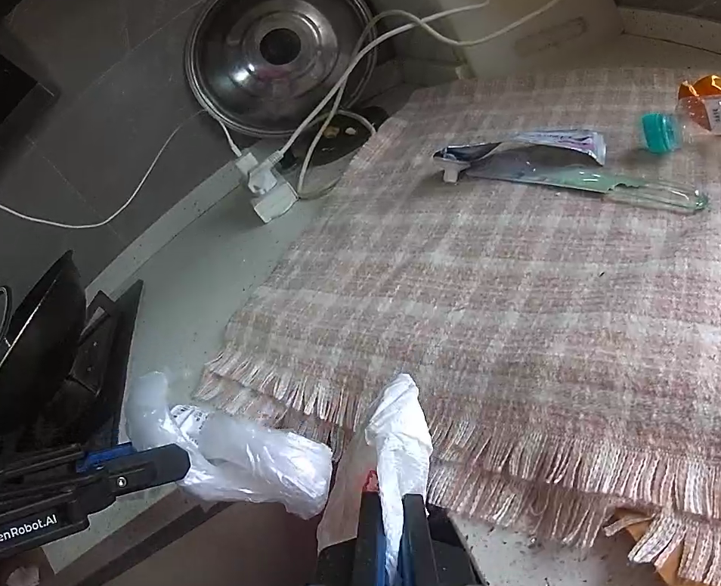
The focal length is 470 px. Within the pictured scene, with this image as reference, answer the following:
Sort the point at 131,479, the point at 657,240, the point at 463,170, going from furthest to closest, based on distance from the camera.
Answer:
the point at 463,170 → the point at 657,240 → the point at 131,479

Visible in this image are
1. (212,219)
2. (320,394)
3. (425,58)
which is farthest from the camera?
(212,219)

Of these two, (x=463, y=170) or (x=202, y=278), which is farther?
(x=202, y=278)

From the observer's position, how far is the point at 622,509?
6.58 inches

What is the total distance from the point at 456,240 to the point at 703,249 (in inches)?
7.70

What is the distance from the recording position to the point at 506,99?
53.6cm

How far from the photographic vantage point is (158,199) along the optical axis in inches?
32.31

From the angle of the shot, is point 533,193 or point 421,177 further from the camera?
point 421,177

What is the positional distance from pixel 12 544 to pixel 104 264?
0.825 metres

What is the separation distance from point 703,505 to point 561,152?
332 millimetres

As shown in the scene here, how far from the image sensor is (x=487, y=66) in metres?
0.589

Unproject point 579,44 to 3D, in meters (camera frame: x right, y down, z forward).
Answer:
(0.322, -0.402, 0.591)

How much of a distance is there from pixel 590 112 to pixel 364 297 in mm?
319

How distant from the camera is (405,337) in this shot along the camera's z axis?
324 millimetres

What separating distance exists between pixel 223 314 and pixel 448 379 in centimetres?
31.5

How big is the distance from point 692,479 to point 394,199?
0.383m

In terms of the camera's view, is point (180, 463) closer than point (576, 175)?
Yes

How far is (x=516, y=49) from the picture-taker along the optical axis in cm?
58.3

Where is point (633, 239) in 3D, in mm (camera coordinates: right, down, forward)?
(186, -45, 282)

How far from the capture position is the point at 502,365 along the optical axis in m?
0.260

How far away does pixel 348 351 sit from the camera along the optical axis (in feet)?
1.136

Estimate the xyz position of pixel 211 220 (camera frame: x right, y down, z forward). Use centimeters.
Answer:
(-25.9, -13.4, 78.8)

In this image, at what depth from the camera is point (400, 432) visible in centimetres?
13.2
